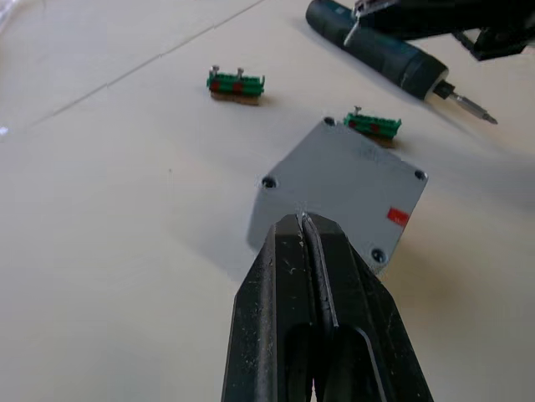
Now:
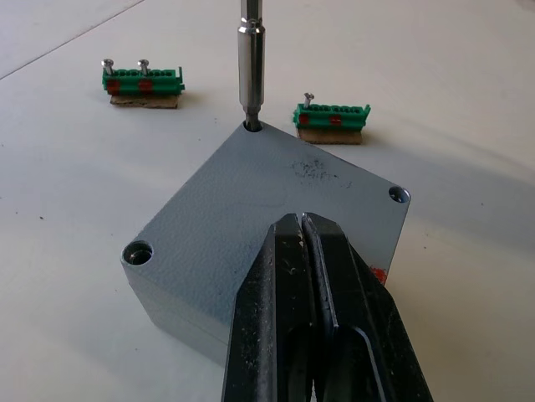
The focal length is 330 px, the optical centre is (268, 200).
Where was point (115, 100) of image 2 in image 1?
[214, 95]
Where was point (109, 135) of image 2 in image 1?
[210, 120]
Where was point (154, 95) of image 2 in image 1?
[242, 95]
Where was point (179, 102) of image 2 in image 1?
[259, 101]
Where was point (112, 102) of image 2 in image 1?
[212, 96]
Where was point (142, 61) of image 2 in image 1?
[239, 69]
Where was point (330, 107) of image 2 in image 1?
[372, 118]
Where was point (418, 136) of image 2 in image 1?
[437, 148]
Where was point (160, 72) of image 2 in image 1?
[249, 78]
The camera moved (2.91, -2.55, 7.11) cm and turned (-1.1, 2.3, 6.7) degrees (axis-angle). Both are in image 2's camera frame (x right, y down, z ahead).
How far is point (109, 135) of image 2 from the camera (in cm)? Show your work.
Match in image 1: (210, 120)
Lens distortion: small
Corrected for the turn = (210, 120) rotated by (1.1, -2.3, -6.7) degrees = (186, 121)
Parallax in x = 186 - 109 = 77 px
Pixels from centre = 186 - 268 = -82 px
Depth = (focal length × move right - pixels from centre × move ahead) / parallax = (330 × 2.91 - (-82) × 7.11) / 77 = (960.3 - (-583.02)) / 77 = 1543.32 / 77 = 20.0 cm
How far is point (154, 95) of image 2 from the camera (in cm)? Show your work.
Match in image 1: (242, 95)
Lens distortion: small
Corrected for the turn = (242, 95) rotated by (1.1, -2.3, -6.7) degrees = (216, 92)
Parallax in x = 216 - 154 = 62 px
Pixels from centre = 216 - 268 = -52 px
Depth = (focal length × move right - pixels from centre × move ahead) / parallax = (330 × 2.91 - (-52) × 7.11) / 62 = (960.3 - (-369.72)) / 62 = 1330.02 / 62 = 21.5 cm
